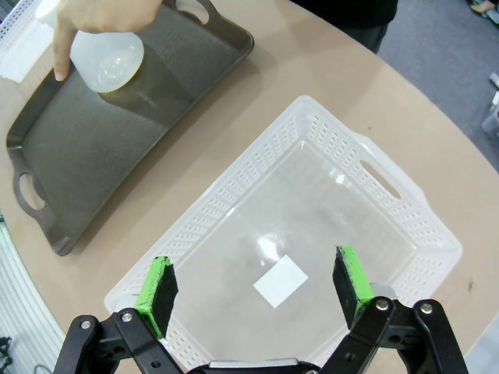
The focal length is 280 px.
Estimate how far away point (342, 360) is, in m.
0.067
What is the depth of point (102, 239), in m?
0.341
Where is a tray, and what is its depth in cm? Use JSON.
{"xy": [79, 140], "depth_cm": 36.4}
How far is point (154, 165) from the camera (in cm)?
34.3
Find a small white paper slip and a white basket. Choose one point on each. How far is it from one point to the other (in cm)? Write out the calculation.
Small white paper slip: pixel (283, 280), depth ~ 30.0 cm
White basket: pixel (307, 153), depth ~ 31.3 cm
Offset in the image plane ~ 14.3 cm
Depth offset = 31.3 - 30.0 = 1.3 cm
Total distance = sqrt(offset in the image plane**2 + depth offset**2) = sqrt(14.3**2 + 1.3**2) = 14.4 cm
